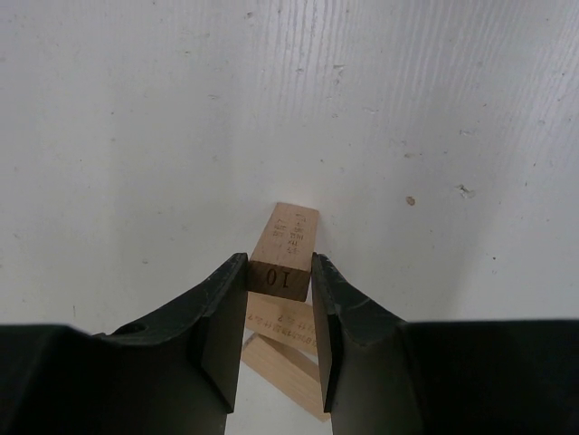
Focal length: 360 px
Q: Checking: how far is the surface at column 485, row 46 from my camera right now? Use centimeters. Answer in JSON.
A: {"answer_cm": 16.0}
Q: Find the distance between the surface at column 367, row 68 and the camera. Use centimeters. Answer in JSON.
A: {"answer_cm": 17.2}
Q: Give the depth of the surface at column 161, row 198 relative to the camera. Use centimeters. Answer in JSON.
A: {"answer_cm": 21.7}
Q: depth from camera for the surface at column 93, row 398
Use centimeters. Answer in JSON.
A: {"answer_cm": 4.5}
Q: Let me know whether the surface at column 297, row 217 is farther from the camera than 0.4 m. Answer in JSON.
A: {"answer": false}
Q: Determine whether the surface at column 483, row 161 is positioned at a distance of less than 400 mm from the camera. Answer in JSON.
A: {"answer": true}
